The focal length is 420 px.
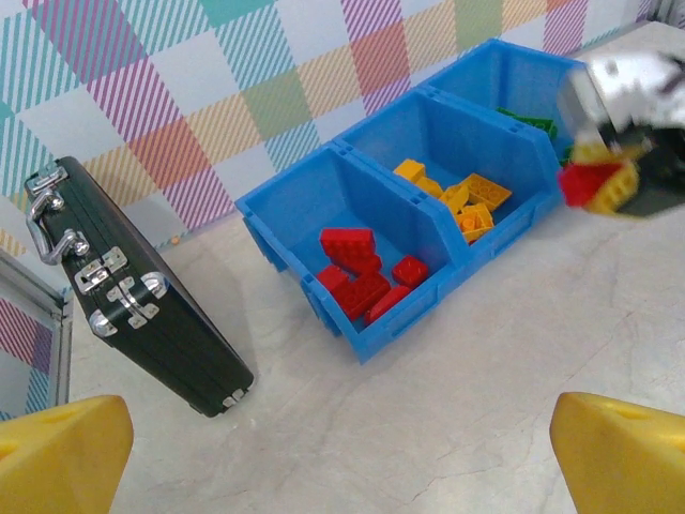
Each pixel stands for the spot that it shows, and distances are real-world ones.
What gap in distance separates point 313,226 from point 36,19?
1.294 ft

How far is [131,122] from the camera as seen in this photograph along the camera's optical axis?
0.566 metres

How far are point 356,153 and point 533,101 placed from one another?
0.970 feet

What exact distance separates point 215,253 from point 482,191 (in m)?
0.395

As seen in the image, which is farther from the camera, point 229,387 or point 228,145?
point 228,145

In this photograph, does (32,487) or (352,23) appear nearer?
(32,487)

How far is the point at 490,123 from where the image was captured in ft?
1.629

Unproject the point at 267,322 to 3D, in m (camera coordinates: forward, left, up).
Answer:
(0.535, 0.088, -0.082)

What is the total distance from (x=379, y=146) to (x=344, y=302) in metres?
0.233

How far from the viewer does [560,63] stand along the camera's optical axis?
548 millimetres

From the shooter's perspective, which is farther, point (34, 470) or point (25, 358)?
point (25, 358)

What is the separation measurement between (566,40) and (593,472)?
88.9 centimetres

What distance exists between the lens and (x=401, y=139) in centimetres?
60.1

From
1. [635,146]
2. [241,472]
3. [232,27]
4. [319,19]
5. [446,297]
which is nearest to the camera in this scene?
[635,146]

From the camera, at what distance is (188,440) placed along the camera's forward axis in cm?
46.0

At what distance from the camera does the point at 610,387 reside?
39.2cm

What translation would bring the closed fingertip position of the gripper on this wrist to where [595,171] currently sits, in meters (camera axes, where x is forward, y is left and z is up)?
(0.231, -0.201, 0.102)

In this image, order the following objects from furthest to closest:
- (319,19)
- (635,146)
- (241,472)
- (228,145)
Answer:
1. (228,145)
2. (319,19)
3. (241,472)
4. (635,146)

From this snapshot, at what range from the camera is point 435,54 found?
67.5cm

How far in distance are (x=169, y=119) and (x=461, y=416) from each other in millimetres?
526

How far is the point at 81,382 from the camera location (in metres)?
0.545

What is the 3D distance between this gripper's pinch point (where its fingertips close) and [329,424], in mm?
368

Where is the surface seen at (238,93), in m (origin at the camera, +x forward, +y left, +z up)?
(0.596, 0.140, 0.235)

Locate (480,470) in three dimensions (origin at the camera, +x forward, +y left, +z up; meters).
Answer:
(0.375, -0.129, -0.191)

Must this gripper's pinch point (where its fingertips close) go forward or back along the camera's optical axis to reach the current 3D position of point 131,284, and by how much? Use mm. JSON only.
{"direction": "forward", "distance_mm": 228}

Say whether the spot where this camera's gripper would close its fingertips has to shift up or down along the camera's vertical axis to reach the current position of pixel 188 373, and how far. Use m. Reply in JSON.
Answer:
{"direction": "down", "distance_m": 0.071}

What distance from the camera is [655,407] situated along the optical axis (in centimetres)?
37.3
